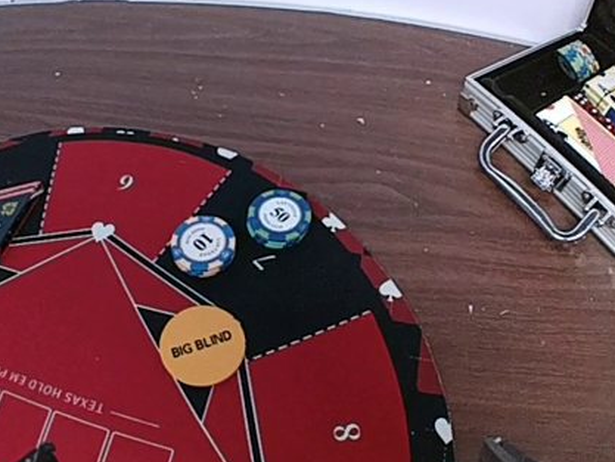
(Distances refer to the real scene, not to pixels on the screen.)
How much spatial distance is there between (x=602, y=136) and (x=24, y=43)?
0.561 meters

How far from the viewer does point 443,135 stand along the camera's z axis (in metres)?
0.389

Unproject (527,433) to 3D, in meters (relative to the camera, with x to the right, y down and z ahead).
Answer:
(0.129, 0.117, 0.257)

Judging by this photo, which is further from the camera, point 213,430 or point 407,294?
point 407,294

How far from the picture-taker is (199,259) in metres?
0.296

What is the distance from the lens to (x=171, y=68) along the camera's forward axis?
0.418m

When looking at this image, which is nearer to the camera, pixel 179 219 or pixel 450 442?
pixel 450 442

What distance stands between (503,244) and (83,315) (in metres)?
0.279

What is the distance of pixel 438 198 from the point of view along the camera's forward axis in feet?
1.149

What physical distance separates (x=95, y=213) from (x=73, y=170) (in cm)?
4.8

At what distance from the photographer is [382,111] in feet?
1.308

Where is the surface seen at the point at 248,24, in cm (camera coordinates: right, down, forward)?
(-5.6, -20.4, 46.3)

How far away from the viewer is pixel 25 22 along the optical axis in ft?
1.515

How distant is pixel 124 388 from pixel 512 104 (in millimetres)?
338

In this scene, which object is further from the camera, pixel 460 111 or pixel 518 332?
pixel 460 111

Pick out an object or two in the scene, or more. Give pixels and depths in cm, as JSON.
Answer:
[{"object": "round poker mat", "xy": [345, 408], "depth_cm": 26.0}, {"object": "orange BIG BLIND disc", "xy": [202, 346], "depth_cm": 27.1}]

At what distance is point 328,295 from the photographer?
0.298 m

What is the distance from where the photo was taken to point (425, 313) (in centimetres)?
29.9
